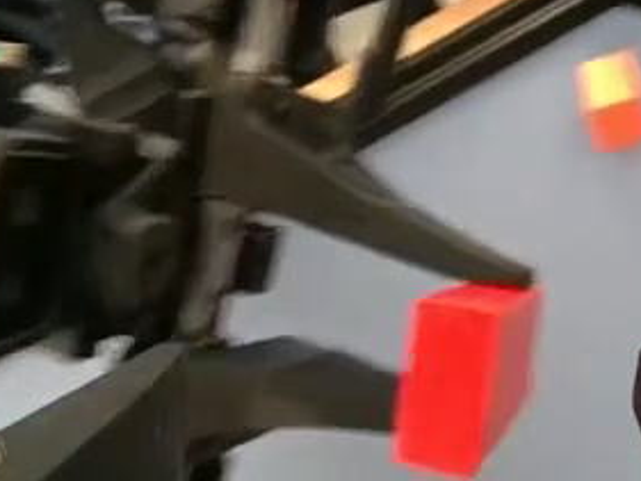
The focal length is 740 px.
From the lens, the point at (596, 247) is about 38.4 centimetres away.
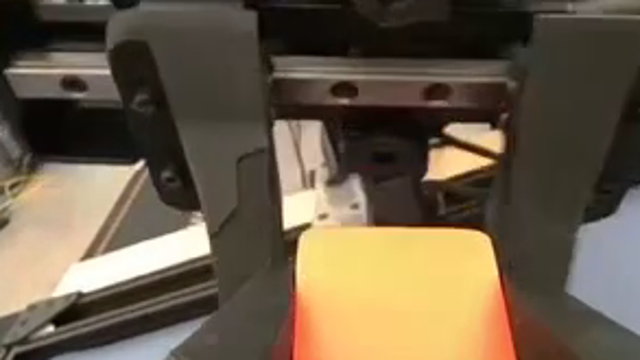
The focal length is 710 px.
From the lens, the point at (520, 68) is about 14.0 centimetres away.
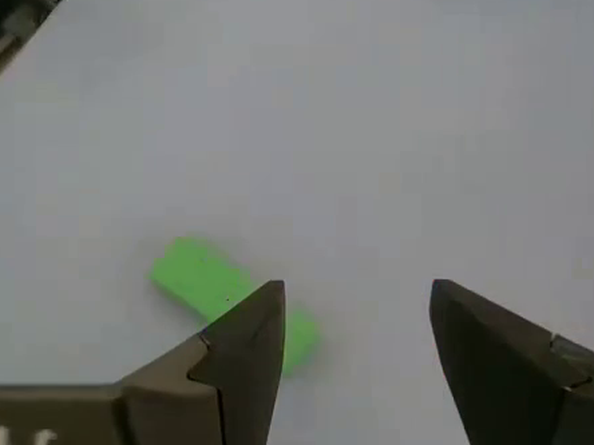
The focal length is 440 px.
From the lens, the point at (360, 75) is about 25.4 centimetres away.
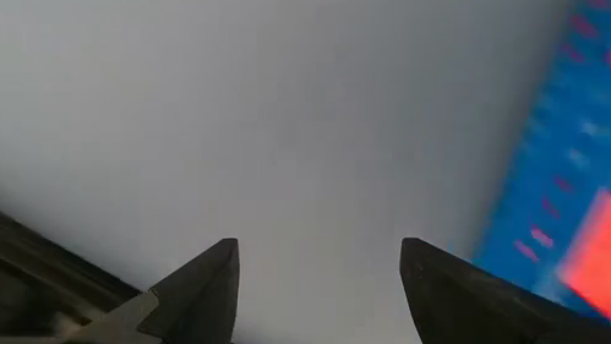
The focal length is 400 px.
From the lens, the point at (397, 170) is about 14.5 centimetres away.
